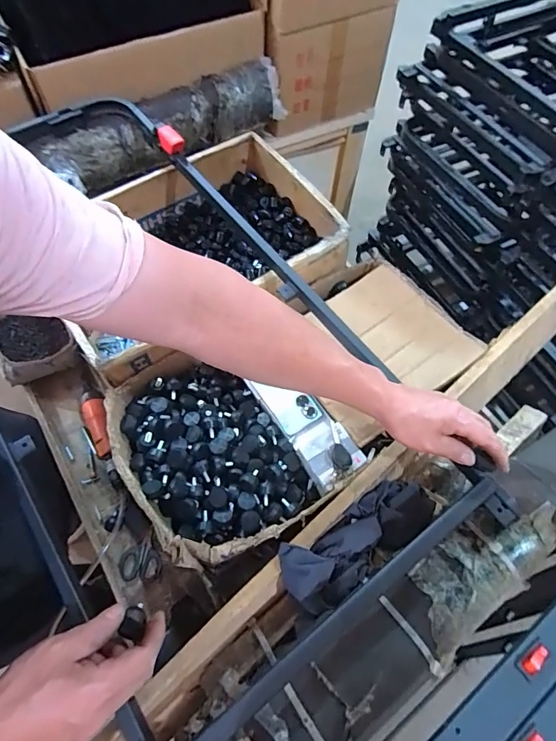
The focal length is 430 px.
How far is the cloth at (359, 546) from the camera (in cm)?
55.5
